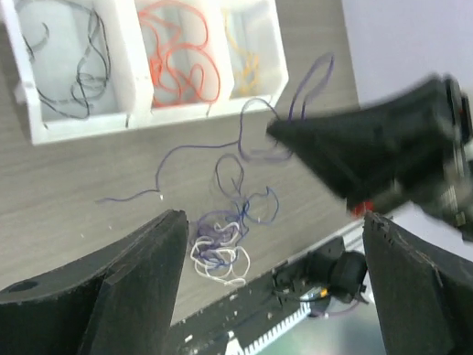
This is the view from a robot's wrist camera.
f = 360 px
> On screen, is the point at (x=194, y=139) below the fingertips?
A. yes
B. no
B.
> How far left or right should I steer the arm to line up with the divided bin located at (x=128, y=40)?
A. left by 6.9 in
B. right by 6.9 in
A.
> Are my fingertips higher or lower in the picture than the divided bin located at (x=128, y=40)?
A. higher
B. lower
B.
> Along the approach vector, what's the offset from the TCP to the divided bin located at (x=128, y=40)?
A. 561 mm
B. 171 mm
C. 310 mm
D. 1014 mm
C.
